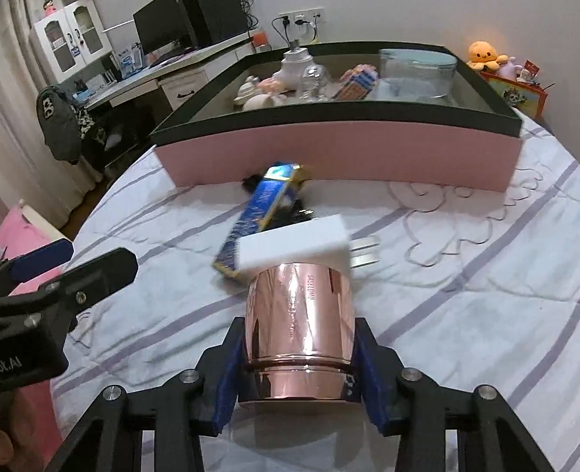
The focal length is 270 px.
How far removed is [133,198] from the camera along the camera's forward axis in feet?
0.79

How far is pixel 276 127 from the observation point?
168mm

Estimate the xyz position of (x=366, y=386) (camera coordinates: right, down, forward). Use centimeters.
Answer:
(2.6, 5.0, 7.8)

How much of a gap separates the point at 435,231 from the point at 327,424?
12.0 centimetres

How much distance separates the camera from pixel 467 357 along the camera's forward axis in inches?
3.67

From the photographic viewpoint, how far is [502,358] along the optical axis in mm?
86

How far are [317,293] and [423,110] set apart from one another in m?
0.12

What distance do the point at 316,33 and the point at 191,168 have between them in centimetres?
132.9

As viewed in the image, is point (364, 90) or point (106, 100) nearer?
point (364, 90)

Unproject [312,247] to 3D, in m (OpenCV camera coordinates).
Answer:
(0.009, 0.005, 0.110)

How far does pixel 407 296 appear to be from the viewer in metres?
0.12

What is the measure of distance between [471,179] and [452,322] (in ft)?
0.35

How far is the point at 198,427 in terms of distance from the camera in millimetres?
59

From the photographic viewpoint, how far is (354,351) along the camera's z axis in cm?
8.9

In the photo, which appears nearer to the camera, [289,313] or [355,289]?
[289,313]

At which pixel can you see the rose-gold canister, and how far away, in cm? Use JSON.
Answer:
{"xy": [301, 330], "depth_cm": 8.7}

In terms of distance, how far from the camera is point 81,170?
1838 millimetres
